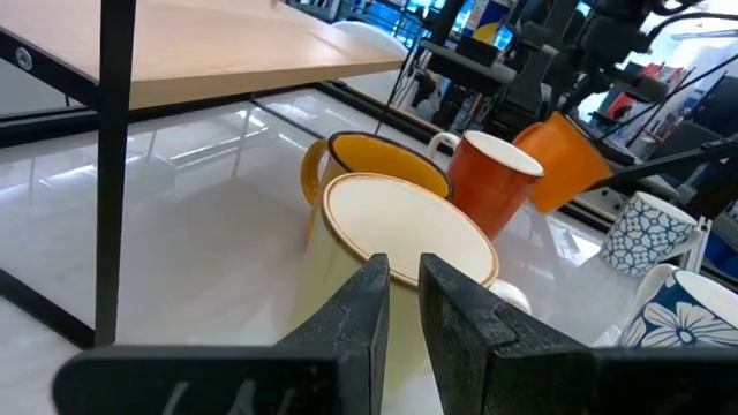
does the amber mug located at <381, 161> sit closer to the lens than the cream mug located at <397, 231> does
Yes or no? No
